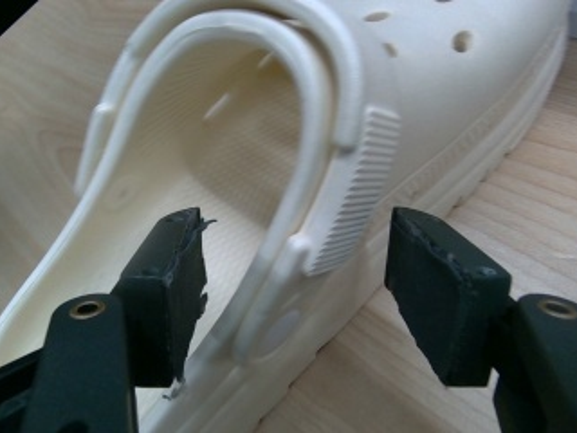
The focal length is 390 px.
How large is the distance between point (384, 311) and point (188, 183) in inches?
4.14

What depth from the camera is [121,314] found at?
0.064 meters

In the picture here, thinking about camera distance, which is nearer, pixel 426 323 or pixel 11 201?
pixel 426 323

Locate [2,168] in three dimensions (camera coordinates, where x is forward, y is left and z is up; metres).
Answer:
(0.242, 0.185, 0.031)

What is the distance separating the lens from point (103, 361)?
55 millimetres

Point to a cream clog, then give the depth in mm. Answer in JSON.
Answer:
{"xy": [244, 136], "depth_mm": 194}

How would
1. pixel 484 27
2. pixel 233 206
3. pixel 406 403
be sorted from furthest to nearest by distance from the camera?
pixel 233 206 → pixel 406 403 → pixel 484 27

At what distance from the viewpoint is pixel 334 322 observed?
0.140 m

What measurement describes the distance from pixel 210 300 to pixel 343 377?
0.205ft

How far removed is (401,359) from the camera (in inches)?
5.46

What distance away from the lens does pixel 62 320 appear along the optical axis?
0.062 meters

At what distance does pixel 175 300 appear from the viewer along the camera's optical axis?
0.070 metres

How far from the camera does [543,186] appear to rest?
154mm

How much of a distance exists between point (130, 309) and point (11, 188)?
22.1 cm

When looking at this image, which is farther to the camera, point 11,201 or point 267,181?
point 11,201

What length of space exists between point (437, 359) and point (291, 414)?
80mm

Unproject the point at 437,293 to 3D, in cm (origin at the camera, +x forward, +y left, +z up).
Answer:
(7.7, -2.8, -1.5)

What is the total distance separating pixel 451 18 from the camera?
0.095 meters
